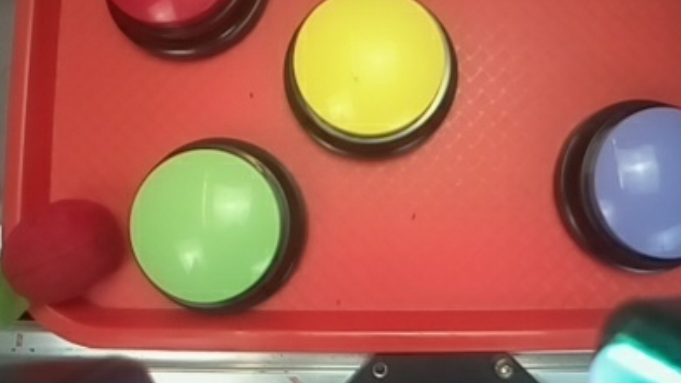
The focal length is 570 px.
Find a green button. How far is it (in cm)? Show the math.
Location: (207, 222)
Endpoints: (152, 280), (261, 171)
Span in pixels = sqrt((261 - 152)^2 + (280 - 171)^2) = 154 px
Physical span ≈ 6.9 cm
Depth = focal length * physical span / span in pixels = 570 * 6.9 / 154 = 25.5 cm
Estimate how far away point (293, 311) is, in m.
0.28
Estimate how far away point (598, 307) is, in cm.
28.7
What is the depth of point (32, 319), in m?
0.28
